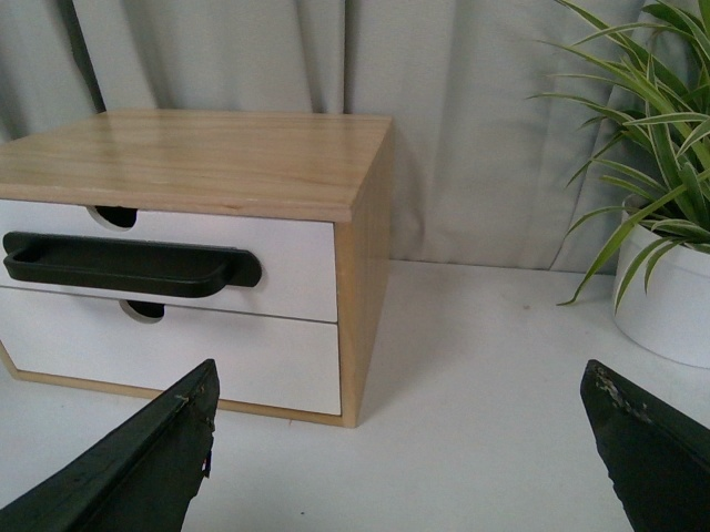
(1) For my depth test, please say which of the drawer @ <287, 251> and the surface at <587, 165> is the farther object.
Solution: surface at <587, 165>
(2) What's the camera depth reading for the surface at <327, 71>? In metres, please. Leave out the unit.
Solution: 0.484
(3) Any idea how far the surface at <517, 205> is from the drawer @ <287, 251>? In metres, please. Leave out the unit.
Solution: 0.367
(4) Given 0.2 m, is the surface at <206, 302> nearer the camera than that?
Solution: no
